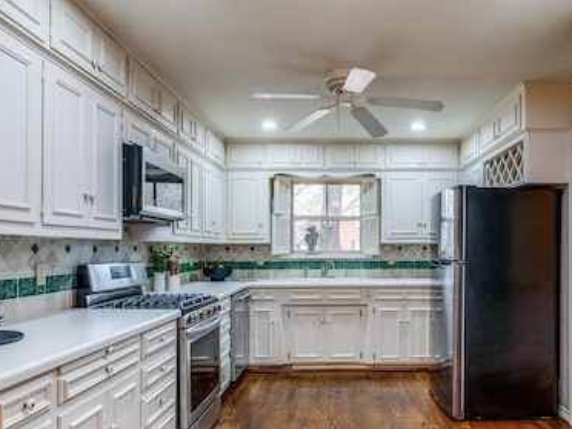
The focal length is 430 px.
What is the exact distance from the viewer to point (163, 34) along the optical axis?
2.71 meters

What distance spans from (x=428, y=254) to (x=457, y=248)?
73.8 inches

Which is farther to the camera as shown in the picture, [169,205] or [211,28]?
[169,205]

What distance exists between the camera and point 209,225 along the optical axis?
451 cm

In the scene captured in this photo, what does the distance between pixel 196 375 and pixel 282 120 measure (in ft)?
8.15

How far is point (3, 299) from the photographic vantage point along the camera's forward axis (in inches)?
87.8

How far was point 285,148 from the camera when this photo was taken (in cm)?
500

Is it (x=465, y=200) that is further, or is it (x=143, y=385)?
(x=465, y=200)

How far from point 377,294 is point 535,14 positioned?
114 inches

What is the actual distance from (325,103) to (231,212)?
1.86 meters

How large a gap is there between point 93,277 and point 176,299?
502 millimetres

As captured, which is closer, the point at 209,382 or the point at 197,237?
the point at 209,382

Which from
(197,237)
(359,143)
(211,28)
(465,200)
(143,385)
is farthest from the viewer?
(359,143)

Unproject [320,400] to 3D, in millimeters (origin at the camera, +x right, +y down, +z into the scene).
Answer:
(299, 1572, 3535)

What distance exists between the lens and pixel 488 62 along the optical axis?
9.20ft

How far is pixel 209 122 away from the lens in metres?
4.44

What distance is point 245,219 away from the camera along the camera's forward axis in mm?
5012

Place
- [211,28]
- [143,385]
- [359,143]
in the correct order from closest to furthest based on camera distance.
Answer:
[143,385]
[211,28]
[359,143]

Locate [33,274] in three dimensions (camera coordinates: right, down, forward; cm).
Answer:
(-129, 33, 246)

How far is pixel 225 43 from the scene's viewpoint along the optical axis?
277 cm

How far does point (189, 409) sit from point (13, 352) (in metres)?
1.32

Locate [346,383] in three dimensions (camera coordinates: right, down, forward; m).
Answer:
(0.59, 1.62, 3.98)

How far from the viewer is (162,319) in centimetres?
238
